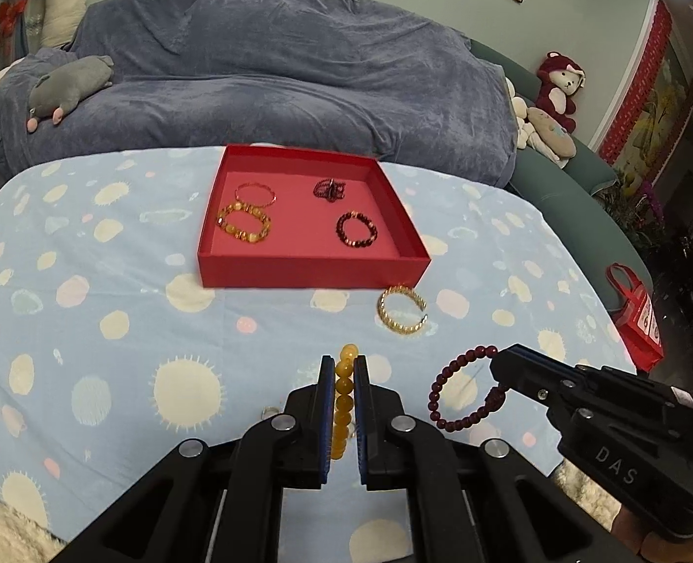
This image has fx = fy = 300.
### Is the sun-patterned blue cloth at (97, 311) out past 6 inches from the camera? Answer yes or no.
yes

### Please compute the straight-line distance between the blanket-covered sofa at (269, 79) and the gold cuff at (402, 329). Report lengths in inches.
43.6 inches

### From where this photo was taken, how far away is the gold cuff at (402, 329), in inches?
12.2 inches

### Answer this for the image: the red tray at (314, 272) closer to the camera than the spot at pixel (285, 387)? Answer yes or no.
no

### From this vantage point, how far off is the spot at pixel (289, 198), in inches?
16.4 inches

